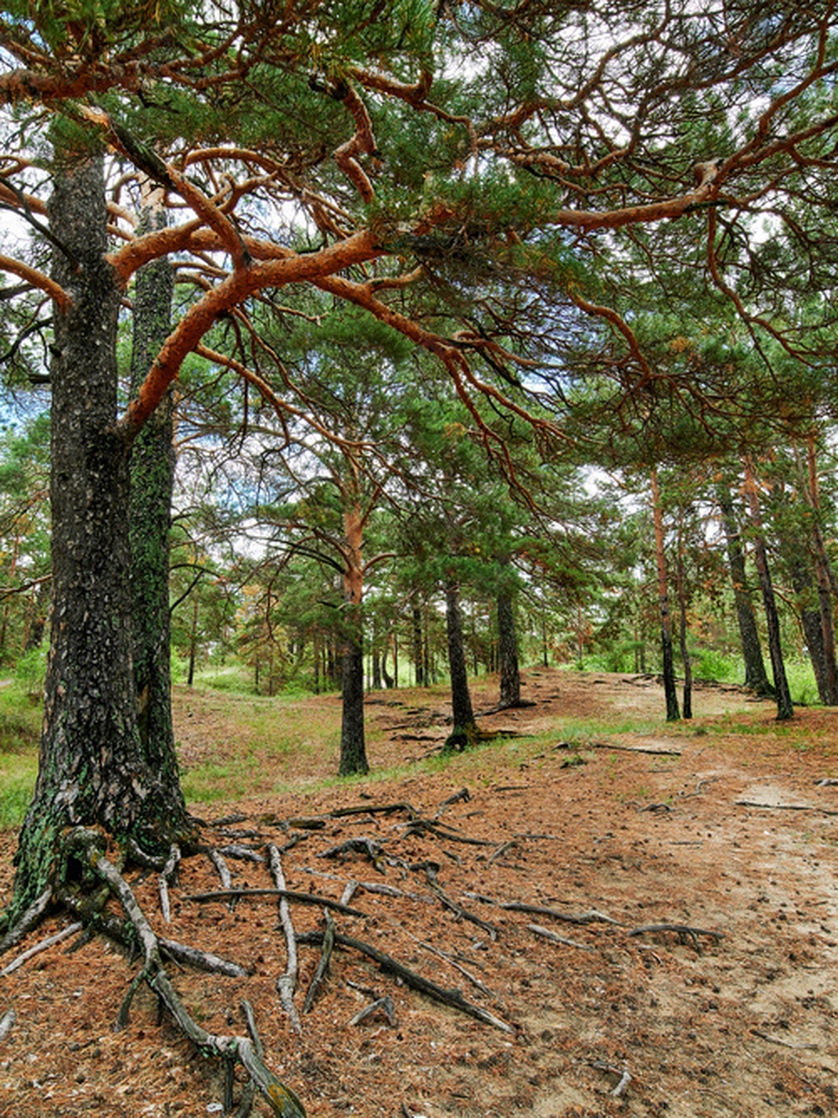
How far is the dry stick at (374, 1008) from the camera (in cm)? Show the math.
Edges: (348, 1023), (397, 1023)
True size ≈ 22.8 cm
Size in the image = 397 - 348 = 49 px
Focal length ≈ 610 px
Depth = focal length * true size / size in the image = 610 * 22.8 / 49 = 283.8 cm
